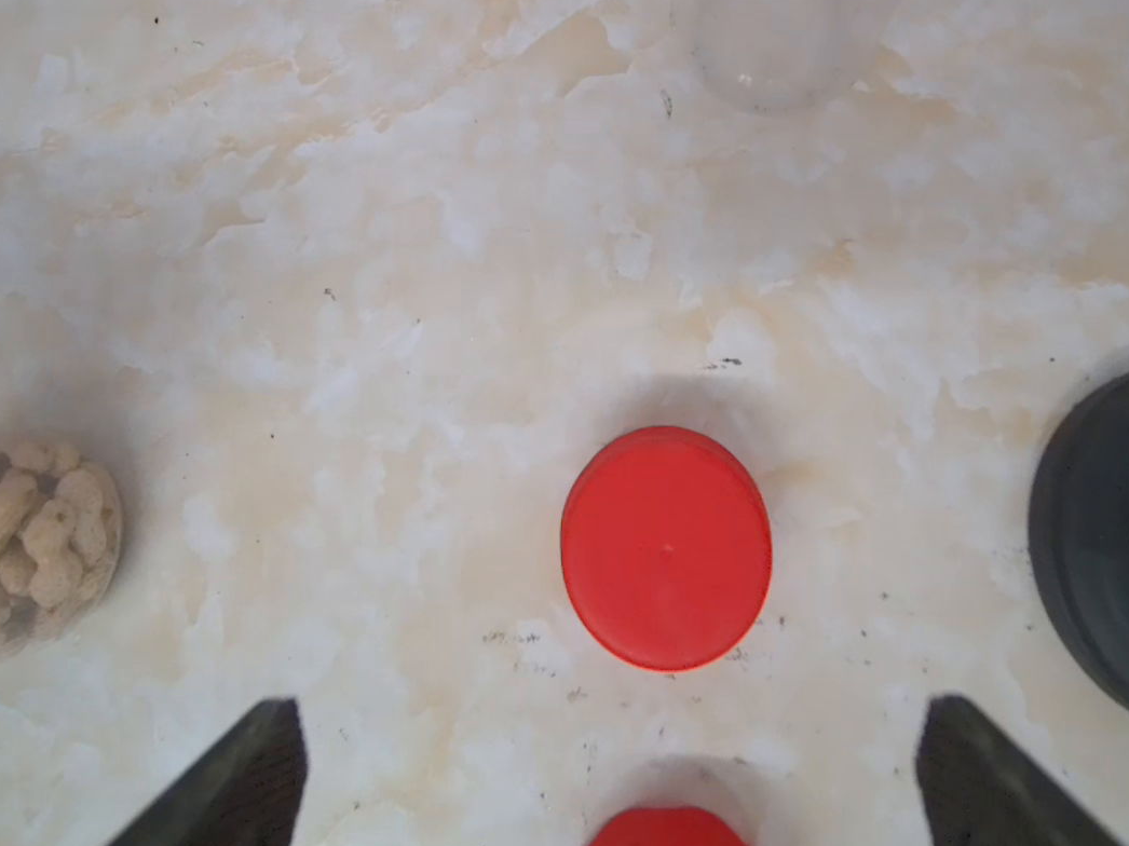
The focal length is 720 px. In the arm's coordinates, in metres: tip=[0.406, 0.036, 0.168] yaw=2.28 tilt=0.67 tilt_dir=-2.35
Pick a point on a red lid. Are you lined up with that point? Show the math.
Red lid: at (666, 526)
Going straight down, the gripper lands at: (638, 612)
Gap right in the image: about 0.008 m
Gap up in the image: about 0.023 m
Image right, in the arm's axes = (cos(yaw), sin(yaw)) = (cos(2.28), sin(2.28)) = (-0.651, 0.759)
Image up, in the arm's axes = (-sin(yaw), cos(yaw)) = (-0.759, -0.651)
Move = gap right * image right + gap up * image up = 0.008 * (-0.651, 0.759) + 0.023 * (-0.759, -0.651) = (-0.023, -0.009) m
Goal = tip + move = (0.406, 0.036) + (-0.023, -0.009) = (0.383, 0.027) m
Distance to move = sqrt((-0.023)^2 + (-0.009)^2) = 0.025 m
Lined up (within 0.02 m)? 0.025 >= 0.02, so no
